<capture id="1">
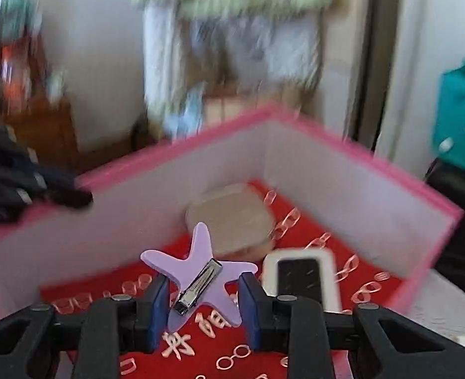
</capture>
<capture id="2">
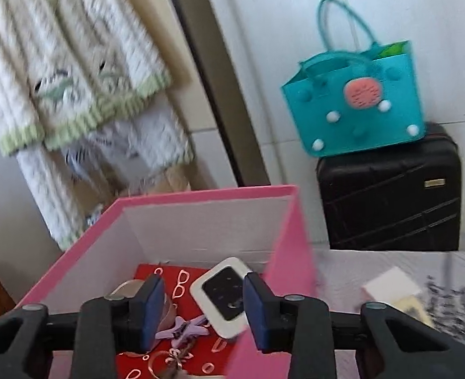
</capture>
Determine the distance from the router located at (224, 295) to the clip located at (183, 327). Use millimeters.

Close to 50 mm.

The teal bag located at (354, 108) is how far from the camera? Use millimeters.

I'd estimate 795 mm.

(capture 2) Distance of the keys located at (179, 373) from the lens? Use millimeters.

Its depth is about 291 mm.

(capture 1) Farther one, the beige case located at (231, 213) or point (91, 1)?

I'd go with point (91, 1).

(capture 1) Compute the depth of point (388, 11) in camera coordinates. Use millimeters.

That's 923 mm.

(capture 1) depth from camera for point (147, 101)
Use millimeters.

1033 mm, roughly.

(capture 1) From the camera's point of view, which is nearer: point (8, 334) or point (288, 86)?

Point (8, 334) is nearer.

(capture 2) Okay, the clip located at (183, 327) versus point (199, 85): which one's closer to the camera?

That's the clip located at (183, 327).

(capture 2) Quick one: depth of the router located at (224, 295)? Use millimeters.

The camera is 341 mm from the router located at (224, 295).

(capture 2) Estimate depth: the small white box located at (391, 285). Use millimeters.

It's 300 mm away.

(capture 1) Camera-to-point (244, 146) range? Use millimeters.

352 mm.

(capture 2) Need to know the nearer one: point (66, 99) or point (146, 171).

Point (66, 99) is nearer.

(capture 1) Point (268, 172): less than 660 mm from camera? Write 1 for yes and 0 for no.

1

